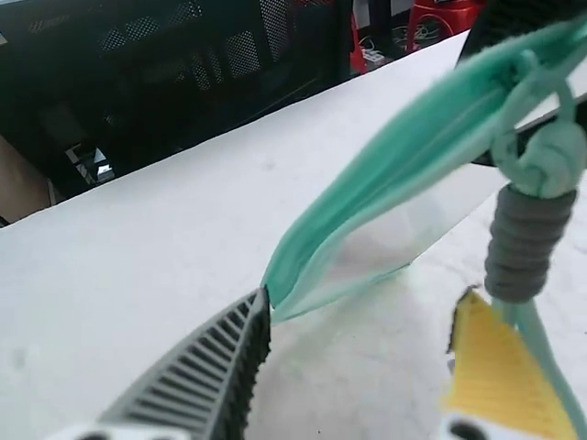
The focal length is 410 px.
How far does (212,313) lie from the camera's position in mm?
321

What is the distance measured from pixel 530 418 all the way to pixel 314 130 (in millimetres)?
425

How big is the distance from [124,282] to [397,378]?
0.803 ft

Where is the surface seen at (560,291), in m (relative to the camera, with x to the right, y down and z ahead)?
(0.176, 0.046, 0.274)

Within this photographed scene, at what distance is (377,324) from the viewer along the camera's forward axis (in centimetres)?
28.4

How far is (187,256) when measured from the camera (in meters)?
0.375

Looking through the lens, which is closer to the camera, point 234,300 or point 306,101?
point 234,300

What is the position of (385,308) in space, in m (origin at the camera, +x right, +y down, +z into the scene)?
(0.064, 0.061, 0.292)

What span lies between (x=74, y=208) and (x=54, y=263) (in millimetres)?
85

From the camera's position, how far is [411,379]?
0.254 metres

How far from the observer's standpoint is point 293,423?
0.250 metres

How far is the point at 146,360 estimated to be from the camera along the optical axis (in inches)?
11.98

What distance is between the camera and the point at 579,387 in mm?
230

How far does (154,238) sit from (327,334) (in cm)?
20.5

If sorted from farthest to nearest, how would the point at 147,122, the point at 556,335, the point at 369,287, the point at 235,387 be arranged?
the point at 147,122, the point at 369,287, the point at 556,335, the point at 235,387

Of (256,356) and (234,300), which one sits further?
(234,300)

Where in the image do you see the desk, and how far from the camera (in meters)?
[138,258], 0.387 meters

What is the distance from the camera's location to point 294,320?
0.986ft
